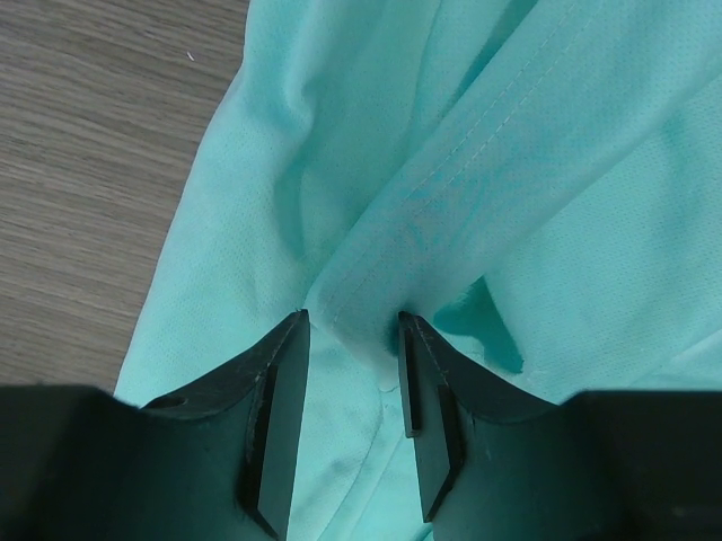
d(point (x=157, y=51), point (x=142, y=355)) (inches):
4.4
point (x=157, y=250) depth value (inches):
6.9
measured distance point (x=593, y=312) to point (x=316, y=470) (inches):
5.2
depth order point (x=385, y=404) vs point (x=252, y=422) - farther:
point (x=385, y=404)
point (x=316, y=470) distance from viewpoint (inches):
7.6
